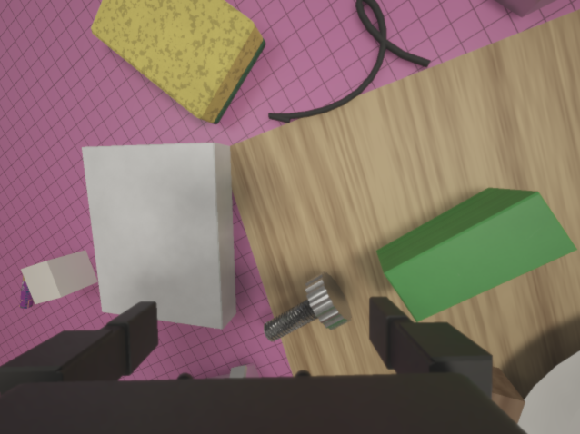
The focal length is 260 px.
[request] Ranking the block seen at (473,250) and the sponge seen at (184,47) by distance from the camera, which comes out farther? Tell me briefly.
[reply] I think the sponge.
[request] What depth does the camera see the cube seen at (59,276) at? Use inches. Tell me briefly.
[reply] The camera is 9.2 in from the cube seen at (59,276).
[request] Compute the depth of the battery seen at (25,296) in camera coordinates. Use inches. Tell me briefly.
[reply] Roughly 11.0 in from the viewpoint.
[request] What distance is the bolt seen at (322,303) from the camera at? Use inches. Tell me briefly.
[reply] Approximately 6.8 in.
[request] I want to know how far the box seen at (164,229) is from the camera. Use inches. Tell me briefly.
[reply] Depth: 8.0 in.
